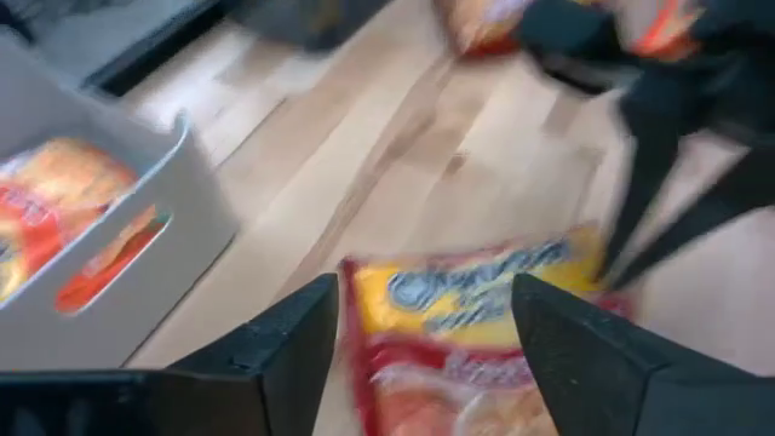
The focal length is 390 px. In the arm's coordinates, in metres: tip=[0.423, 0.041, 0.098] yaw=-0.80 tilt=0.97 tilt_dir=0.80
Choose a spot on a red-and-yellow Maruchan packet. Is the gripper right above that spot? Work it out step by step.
Red-and-yellow Maruchan packet: at (442, 379)
Spot straight below the gripper: (420, 365)
Error right in the image ≈ 0.010 m
Error up in the image ≈ -0.006 m
Image right, in the arm's axes = (cos(yaw), sin(yaw)) = (cos(-0.80), sin(-0.80)) = (0.697, -0.717)
Image up, in the arm's axes = (-sin(yaw), cos(yaw)) = (0.717, 0.697)
Move = error right * image right + error up * image up = 0.010 * (0.697, -0.717) + (-0.006) * (0.717, 0.697) = (0.003, -0.011) m
Goal = tip + move = (0.423, 0.041) + (0.003, -0.011) = (0.426, 0.030) m
Length of the move = sqrt(0.003^2 + (-0.011)^2) = 0.011 m
Lined up (within 0.02 m)? 0.011 < 0.02, so yes
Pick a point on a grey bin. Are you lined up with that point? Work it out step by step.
Grey bin: at (52, 339)
Spot straight below the gripper: (420, 365)
Error right in the image ≈ -0.154 m
Error up in the image ≈ 0.005 m
Image right, in the arm's axes = (cos(yaw), sin(yaw)) = (cos(-0.80), sin(-0.80)) = (0.697, -0.717)
Image up, in the arm's axes = (-sin(yaw), cos(yaw)) = (0.717, 0.697)
Move = error right * image right + error up * image up = -0.154 * (0.697, -0.717) + 0.005 * (0.717, 0.697) = (-0.104, 0.114) m
Goal = tip + move = (0.423, 0.041) + (-0.104, 0.114) = (0.319, 0.155) m
Length of the move = sqrt((-0.104)^2 + 0.114^2) = 0.154 m
Lined up (within 0.02 m)? 0.154 >= 0.02, so no
